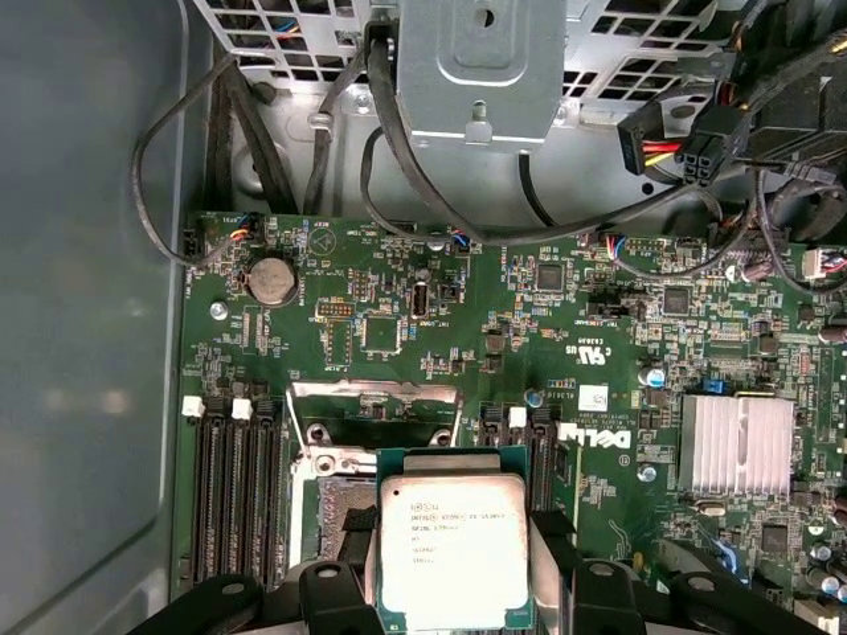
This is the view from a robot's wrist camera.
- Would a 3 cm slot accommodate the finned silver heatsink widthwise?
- No.
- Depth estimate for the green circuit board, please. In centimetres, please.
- Around 23.2 cm.
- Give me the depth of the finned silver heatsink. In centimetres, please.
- Around 22.2 cm.
